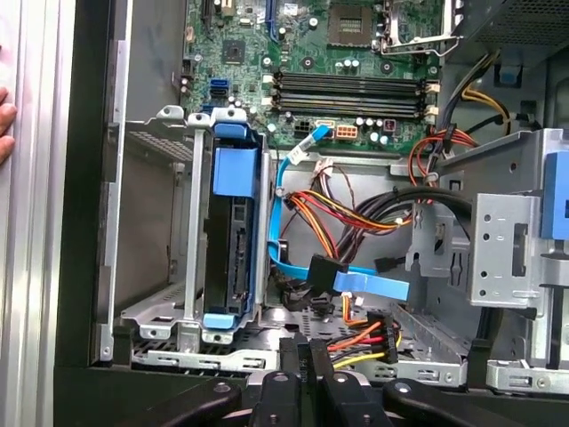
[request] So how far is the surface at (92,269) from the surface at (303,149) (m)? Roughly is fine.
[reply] 0.18
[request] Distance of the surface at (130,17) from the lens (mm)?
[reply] 188
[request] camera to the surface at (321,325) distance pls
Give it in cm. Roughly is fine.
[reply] 27
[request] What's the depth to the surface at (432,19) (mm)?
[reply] 332
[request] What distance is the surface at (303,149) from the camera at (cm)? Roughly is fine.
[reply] 29
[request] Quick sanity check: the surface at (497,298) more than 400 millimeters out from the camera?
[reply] no
